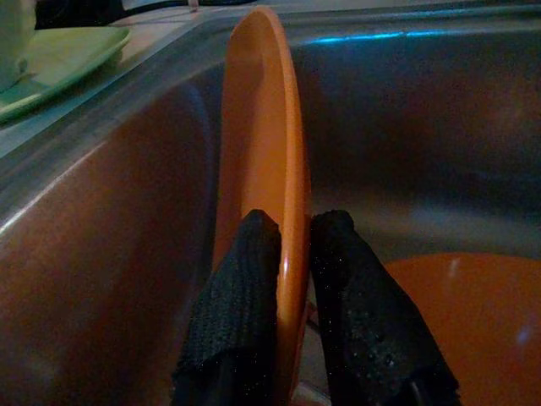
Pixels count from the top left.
Q1. How far is point (x=335, y=24) from point (x=336, y=55) (m)? Just the number.
A1. 0.026

Q2. Determine whether point (x=130, y=177) is positioned farther from the camera than point (x=336, y=55). Reply YES or NO.
A2. NO

Q3. the camera and point (x=448, y=243) less than 0.2 meters apart? Reply YES or NO.
A3. NO

Q4. Depth to point (x=335, y=24), please. Give it in m. Just the number.
A4. 0.259

Q5. Give the depth of point (x=132, y=82) relative to the camera. Give it in m. Just the number.
A5. 0.231

